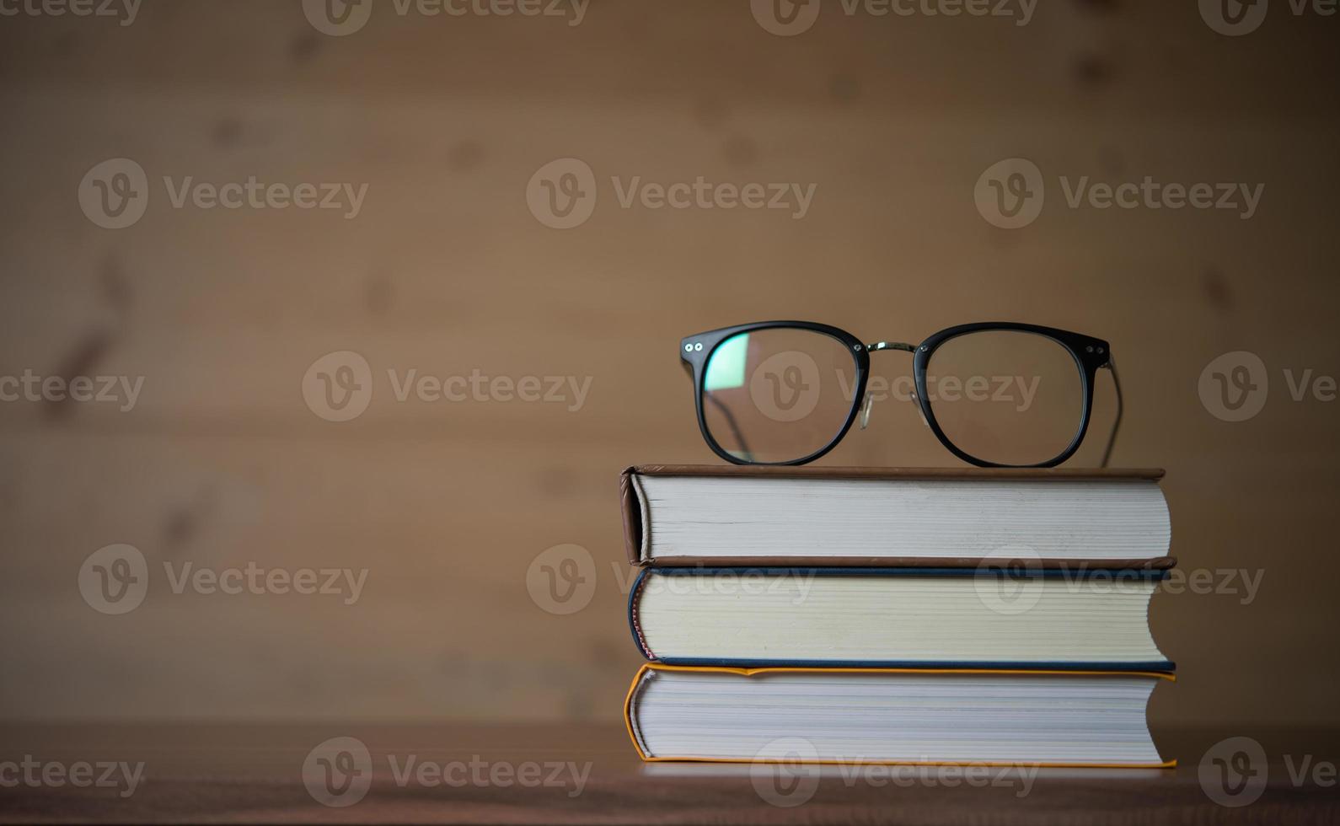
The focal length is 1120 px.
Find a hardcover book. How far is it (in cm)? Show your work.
Location: (894, 517)
Edges: (624, 514), (1167, 517)
Span in pixels = √((1167 - 624)² + (517 - 514)²) = 543 px
Actual span ≈ 16.0 cm
Distance from the camera = focal length × actual span / span in pixels = 1120 × 16.0 / 543 = 33.0 cm
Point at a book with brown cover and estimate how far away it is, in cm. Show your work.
Location: (836, 472)
Edges: (624, 517), (1162, 476)
Span in pixels = √((1162 - 624)² + (517 - 476)²) = 540 px
Actual span ≈ 15.8 cm
Distance from the camera = focal length × actual span / span in pixels = 1120 × 15.8 / 540 = 32.8 cm
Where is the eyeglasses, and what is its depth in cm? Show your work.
Location: (945, 383)
Edges: (696, 386), (1117, 394)
Span in pixels = √((1117 - 696)² + (394 - 386)²) = 421 px
Actual span ≈ 15.3 cm
Distance from the camera = focal length × actual span / span in pixels = 1120 × 15.3 / 421 = 40.7 cm
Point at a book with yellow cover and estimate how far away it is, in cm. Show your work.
Location: (894, 716)
Edges: (624, 712), (1144, 721)
Span in pixels = √((1144 - 624)² + (721 - 712)²) = 520 px
Actual span ≈ 15.0 cm
Distance from the camera = focal length × actual span / span in pixels = 1120 × 15.0 / 520 = 32.3 cm
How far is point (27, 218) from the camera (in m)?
0.48
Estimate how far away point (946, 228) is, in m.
0.49
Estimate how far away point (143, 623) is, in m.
0.46
